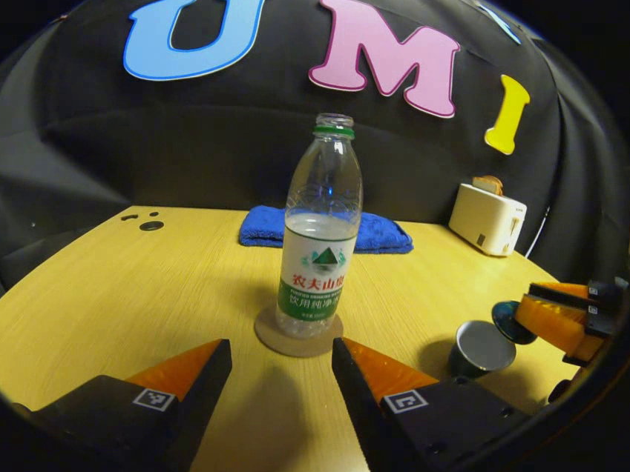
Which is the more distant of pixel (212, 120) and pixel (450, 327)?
Pixel (212, 120).
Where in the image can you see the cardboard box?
No cardboard box in view, so I can't say.
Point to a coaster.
(296, 348)
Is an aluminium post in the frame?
No.
